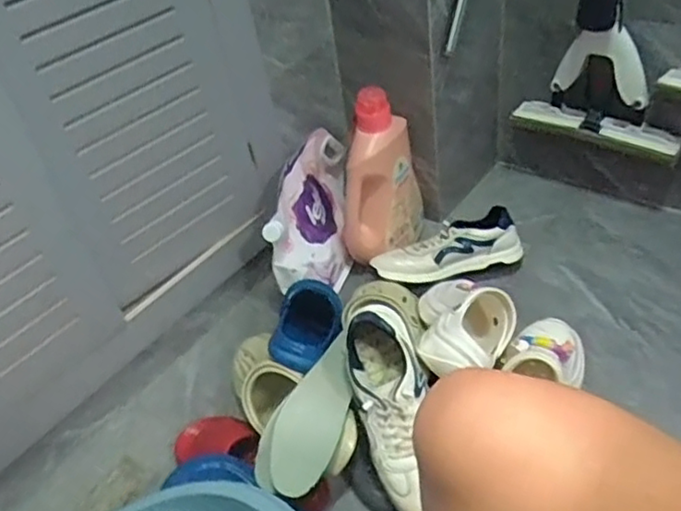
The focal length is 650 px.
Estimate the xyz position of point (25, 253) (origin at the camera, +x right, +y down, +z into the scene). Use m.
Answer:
(-0.407, -0.003, 0.862)

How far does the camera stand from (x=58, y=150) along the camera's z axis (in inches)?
34.99

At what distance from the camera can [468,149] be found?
1.406 m

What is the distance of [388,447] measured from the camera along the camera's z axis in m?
0.827

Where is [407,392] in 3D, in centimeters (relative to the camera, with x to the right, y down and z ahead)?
(8.4, 17.1, 81.2)

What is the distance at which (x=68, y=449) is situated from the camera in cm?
100.6

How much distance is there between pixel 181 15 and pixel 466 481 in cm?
79.7

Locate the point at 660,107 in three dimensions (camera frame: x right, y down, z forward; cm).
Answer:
(56.1, -26.0, 112.6)

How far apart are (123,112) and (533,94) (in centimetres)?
85.8

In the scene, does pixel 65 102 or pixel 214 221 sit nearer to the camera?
pixel 65 102

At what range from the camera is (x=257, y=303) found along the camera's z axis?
122.0 centimetres

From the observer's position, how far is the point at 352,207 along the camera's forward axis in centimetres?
117.0

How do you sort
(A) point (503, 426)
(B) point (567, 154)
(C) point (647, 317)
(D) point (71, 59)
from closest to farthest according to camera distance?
(A) point (503, 426)
(D) point (71, 59)
(C) point (647, 317)
(B) point (567, 154)

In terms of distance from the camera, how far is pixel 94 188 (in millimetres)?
951

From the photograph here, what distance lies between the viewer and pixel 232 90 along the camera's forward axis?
1058 millimetres

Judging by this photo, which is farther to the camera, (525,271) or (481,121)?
(481,121)

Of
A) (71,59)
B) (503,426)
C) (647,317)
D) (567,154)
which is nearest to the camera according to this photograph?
(503,426)

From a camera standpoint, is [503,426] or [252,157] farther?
[252,157]

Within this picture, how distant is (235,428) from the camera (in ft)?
3.103

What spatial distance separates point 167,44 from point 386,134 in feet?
1.293

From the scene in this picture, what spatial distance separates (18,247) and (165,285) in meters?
0.266

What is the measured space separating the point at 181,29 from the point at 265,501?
0.664m

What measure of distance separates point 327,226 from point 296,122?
20.0cm
